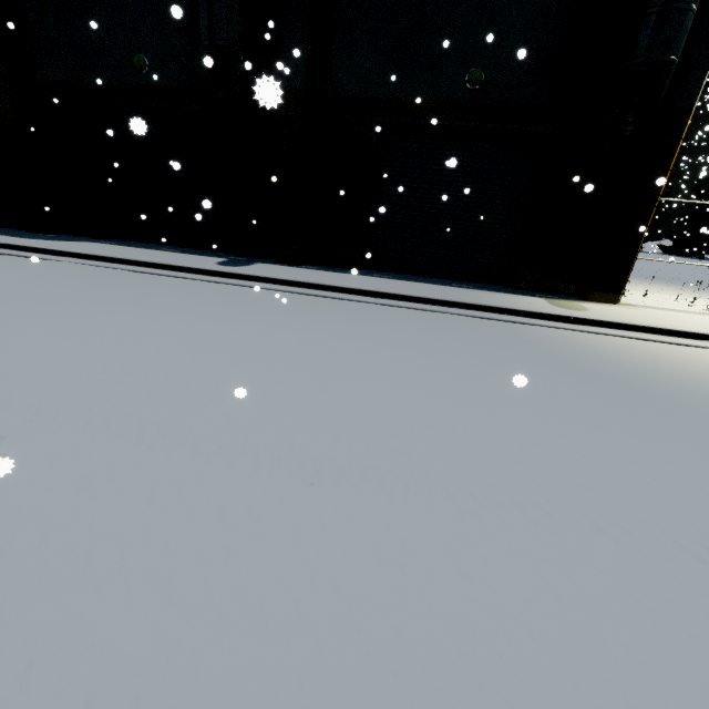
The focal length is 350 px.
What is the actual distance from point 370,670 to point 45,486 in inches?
117

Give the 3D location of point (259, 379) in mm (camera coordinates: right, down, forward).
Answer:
(-1348, 355, 5047)

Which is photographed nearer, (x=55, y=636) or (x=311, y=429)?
(x=55, y=636)

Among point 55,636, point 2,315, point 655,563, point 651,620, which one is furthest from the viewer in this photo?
point 2,315

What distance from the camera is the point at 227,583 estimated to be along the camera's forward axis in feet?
7.90

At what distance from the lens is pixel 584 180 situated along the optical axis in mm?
10102

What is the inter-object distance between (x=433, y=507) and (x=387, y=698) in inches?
56.6

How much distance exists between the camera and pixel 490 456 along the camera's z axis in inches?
153

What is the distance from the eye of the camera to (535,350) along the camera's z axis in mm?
7148

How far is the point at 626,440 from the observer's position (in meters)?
4.44

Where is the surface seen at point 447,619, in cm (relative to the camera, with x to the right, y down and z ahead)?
(60, 173, 231)

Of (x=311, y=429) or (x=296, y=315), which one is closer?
(x=311, y=429)

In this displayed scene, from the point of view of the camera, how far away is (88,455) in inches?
133

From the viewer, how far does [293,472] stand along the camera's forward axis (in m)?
3.42

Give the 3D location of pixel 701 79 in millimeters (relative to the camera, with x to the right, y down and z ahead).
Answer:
(8335, -6607, 8508)

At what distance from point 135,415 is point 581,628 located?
446cm

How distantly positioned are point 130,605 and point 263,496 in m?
1.12

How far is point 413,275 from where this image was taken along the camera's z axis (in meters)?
12.3

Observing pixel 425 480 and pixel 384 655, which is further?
pixel 425 480

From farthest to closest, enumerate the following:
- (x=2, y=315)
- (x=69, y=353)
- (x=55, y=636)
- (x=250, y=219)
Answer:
(x=250, y=219), (x=2, y=315), (x=69, y=353), (x=55, y=636)

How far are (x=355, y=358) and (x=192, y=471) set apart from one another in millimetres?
3272

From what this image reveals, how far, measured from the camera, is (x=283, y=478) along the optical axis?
3.34 m

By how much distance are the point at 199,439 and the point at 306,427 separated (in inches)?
44.6
